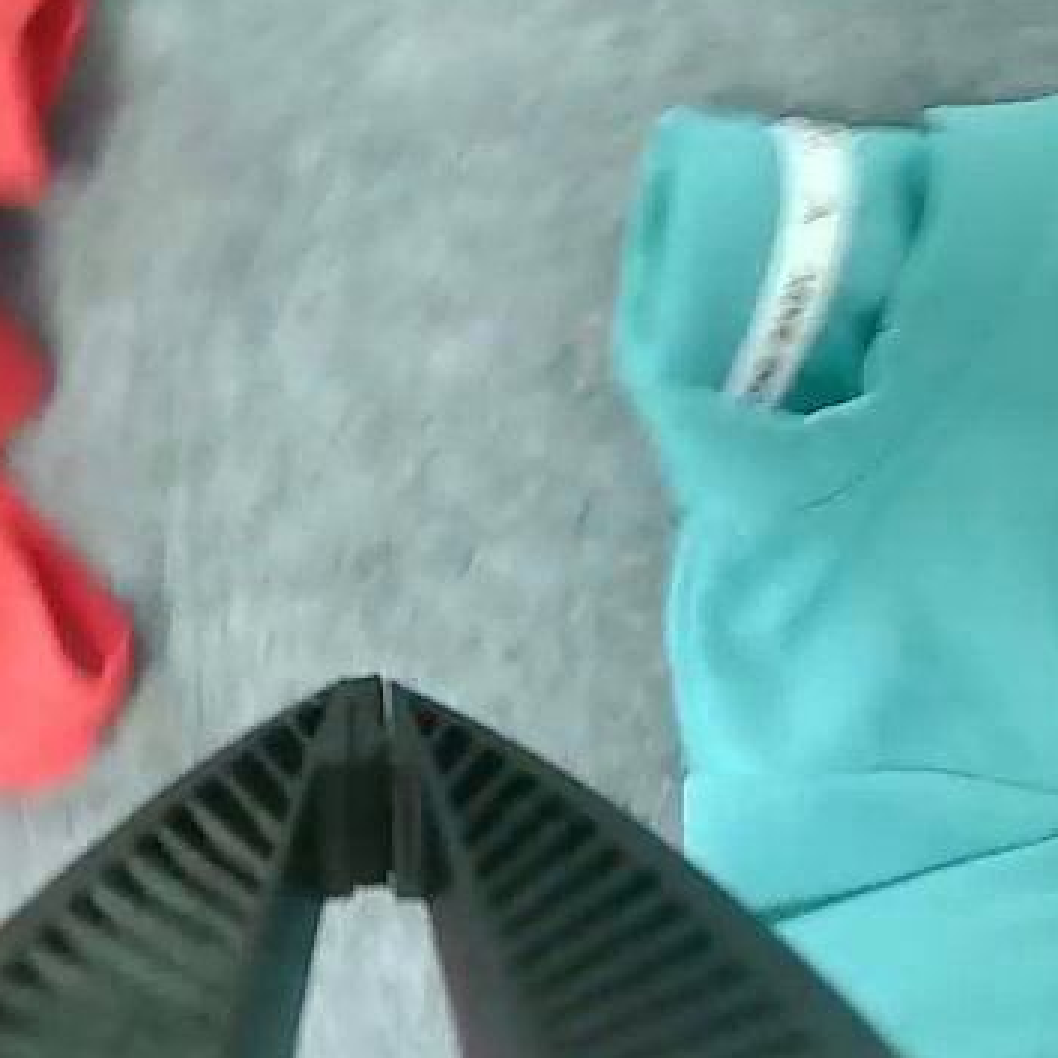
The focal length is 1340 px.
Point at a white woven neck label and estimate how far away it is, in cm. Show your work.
Location: (811, 150)
Opposite edges: (770, 403), (821, 124)
Span in pixels = √((821 - 770)² + (403 - 124)²) = 284 px
True span ≈ 4.7 cm
Distance = focal length · true span / span in pixels = 1340 · 4.7 / 284 = 22.2 cm
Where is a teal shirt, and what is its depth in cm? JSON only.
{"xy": [1050, 593], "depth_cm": 23.4}
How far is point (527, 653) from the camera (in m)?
0.255
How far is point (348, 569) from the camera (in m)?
0.260
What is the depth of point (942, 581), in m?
0.234
